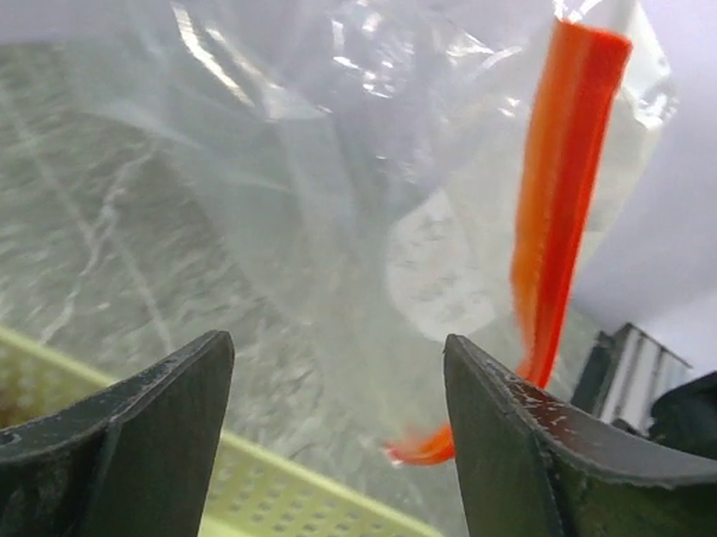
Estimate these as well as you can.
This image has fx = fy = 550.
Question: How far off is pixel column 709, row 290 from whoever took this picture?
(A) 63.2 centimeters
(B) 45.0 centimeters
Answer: A

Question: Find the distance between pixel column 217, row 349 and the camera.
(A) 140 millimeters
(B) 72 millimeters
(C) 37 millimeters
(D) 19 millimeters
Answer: A

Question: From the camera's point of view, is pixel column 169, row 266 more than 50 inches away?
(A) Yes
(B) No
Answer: B

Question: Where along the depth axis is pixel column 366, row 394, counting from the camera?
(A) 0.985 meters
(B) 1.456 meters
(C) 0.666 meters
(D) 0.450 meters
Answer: D

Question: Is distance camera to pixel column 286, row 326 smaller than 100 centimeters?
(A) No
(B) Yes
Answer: B

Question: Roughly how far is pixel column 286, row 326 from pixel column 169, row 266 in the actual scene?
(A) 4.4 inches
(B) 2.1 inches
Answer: A

